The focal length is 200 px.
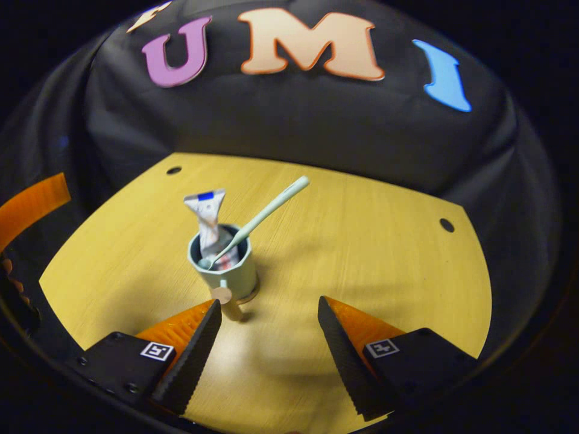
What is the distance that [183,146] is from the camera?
60.2 cm

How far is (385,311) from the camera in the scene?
254 millimetres

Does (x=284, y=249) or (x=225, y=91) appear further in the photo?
(x=225, y=91)

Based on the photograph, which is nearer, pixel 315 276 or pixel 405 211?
pixel 315 276

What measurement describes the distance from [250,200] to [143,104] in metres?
0.590

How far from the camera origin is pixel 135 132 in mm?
503

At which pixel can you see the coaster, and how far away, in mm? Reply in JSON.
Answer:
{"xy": [249, 296], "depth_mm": 263}

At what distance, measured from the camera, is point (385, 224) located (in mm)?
414

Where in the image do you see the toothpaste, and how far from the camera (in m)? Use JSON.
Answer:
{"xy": [210, 222], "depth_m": 0.192}

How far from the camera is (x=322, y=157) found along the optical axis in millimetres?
547

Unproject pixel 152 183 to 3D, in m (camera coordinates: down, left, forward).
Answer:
(-0.138, 0.472, 0.541)

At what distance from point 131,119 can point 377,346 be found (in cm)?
89.6

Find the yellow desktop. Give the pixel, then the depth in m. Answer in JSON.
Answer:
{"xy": [366, 258], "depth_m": 0.341}

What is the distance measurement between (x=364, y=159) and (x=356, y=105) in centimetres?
18.2

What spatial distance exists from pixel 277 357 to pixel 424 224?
471 millimetres

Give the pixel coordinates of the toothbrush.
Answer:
[264, 216]

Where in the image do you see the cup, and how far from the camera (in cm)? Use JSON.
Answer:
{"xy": [231, 273], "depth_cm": 19.9}

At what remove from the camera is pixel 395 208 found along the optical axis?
1.517 feet

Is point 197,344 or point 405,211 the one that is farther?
point 405,211

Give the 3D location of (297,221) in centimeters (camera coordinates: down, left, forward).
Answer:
(1.1, -1.8, 41.6)

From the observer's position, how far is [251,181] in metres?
0.542

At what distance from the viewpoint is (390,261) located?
333 millimetres
